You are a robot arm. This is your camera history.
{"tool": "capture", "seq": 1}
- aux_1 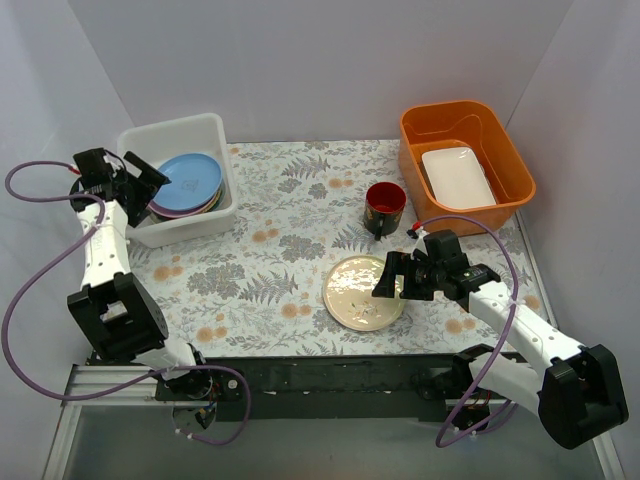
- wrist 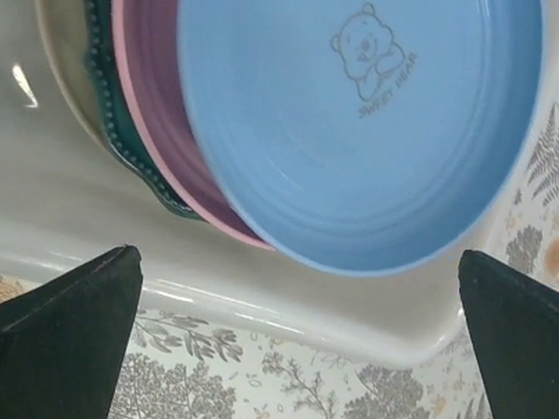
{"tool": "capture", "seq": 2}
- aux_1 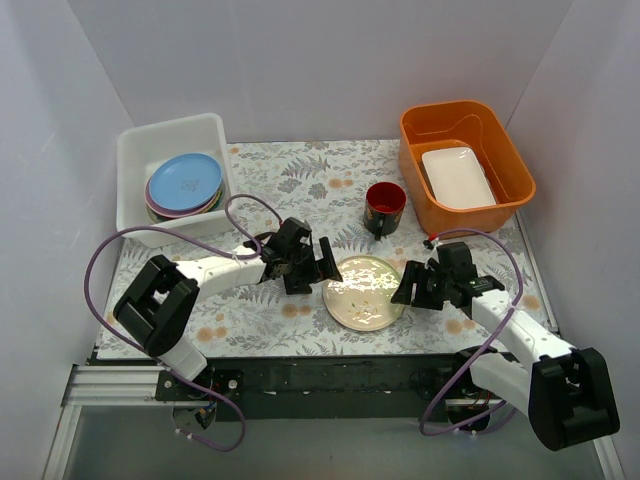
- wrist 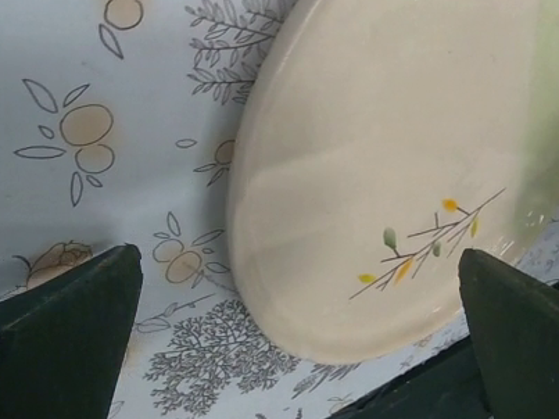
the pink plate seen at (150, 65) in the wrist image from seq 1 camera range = 7.9in.
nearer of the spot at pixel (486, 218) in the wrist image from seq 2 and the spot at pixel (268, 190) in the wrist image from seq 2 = The spot at pixel (268, 190) in the wrist image from seq 2.
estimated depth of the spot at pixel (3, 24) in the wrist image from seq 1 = 10.4in.
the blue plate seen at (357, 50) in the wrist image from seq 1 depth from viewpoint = 9.5in.
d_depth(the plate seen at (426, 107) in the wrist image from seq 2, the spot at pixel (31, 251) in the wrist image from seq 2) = 1.8in.
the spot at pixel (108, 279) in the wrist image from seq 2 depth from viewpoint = 5.1in.
